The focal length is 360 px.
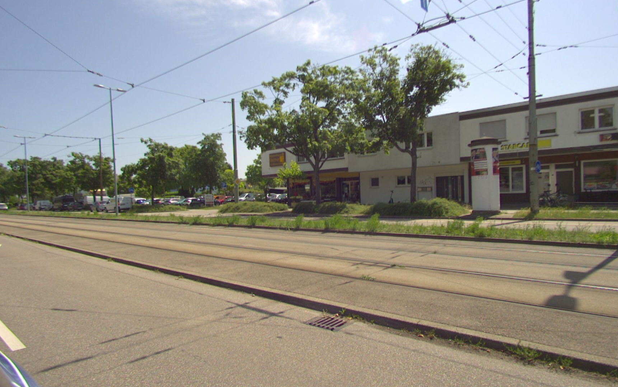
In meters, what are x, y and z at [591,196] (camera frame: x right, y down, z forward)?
(18.37, 0.19, 23.47)

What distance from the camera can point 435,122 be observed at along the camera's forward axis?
28170mm

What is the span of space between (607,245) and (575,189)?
804 inches

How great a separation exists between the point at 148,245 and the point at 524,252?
36.3ft

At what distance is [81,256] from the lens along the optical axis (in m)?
10.6

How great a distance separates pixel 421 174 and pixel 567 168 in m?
10.1

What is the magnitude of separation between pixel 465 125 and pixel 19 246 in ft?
89.2

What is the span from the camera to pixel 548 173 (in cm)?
2763

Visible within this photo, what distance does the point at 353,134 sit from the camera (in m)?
24.2

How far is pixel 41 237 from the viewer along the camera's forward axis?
52.6 feet

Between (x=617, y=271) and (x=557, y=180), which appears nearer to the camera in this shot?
(x=617, y=271)

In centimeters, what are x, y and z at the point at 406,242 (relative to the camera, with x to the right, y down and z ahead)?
(286, 139, 1053)

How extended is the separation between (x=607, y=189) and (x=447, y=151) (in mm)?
9963

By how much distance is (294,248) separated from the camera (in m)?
9.99

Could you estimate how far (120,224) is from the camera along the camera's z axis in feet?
76.4

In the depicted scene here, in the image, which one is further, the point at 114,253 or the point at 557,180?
the point at 557,180

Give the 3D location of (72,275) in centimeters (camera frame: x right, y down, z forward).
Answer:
(-513, 172, 767)

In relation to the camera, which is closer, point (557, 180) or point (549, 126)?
point (549, 126)

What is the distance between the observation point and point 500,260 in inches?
286

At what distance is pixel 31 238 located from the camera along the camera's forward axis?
15.9 meters

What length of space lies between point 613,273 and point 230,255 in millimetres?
7829

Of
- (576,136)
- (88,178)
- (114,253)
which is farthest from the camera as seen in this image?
(88,178)

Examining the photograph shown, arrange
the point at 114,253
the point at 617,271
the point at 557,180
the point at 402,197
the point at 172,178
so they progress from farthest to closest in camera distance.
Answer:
the point at 172,178, the point at 402,197, the point at 557,180, the point at 114,253, the point at 617,271
